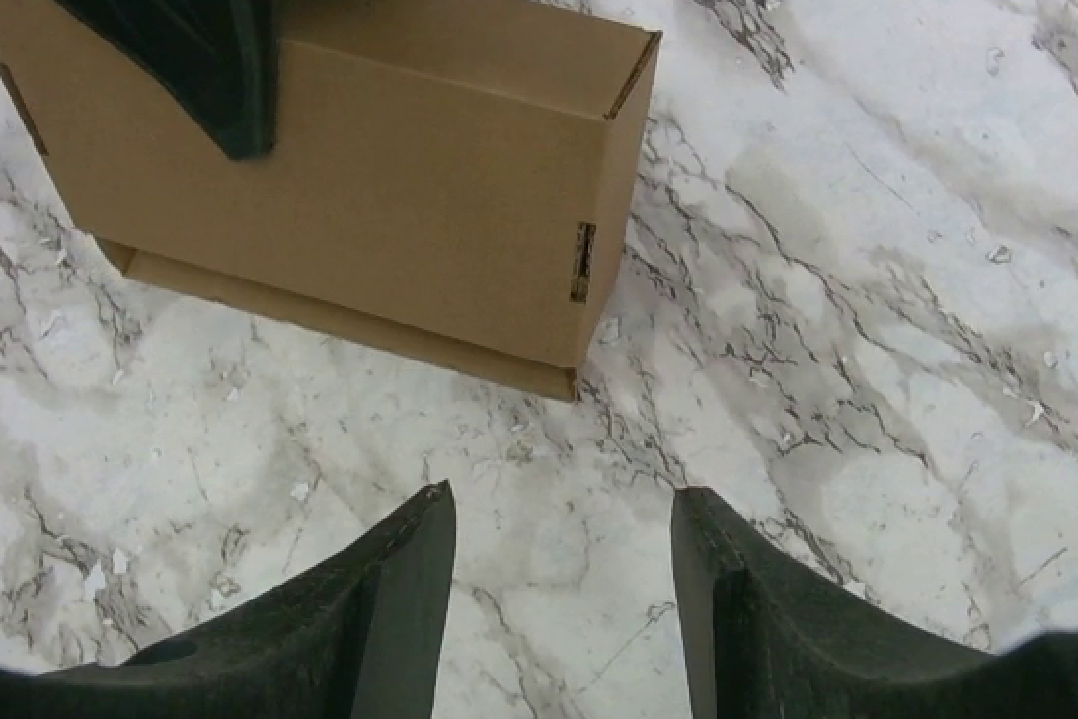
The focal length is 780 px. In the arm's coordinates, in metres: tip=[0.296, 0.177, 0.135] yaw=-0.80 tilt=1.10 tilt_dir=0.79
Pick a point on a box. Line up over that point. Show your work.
Box: at (433, 214)
Going straight down, the gripper lands at: (582, 535)
Gap right in the picture ≈ -0.039 m
Gap up in the picture ≈ 0.084 m
Picture right, in the arm's axes = (cos(yaw), sin(yaw)) = (cos(-0.80), sin(-0.80)) = (0.697, -0.717)
Picture up, in the arm's axes = (-sin(yaw), cos(yaw)) = (0.717, 0.697)
Move = gap right × picture right + gap up × picture up = -0.039 × (0.697, -0.717) + 0.084 × (0.717, 0.697) = (0.033, 0.087) m
Target = tip + move = (0.296, 0.177) + (0.033, 0.087) = (0.329, 0.264) m
Distance to move = √(0.033² + 0.087²) = 0.093 m
Lined up before the move (within 0.02 m)? 0.093 ≥ 0.02, so no
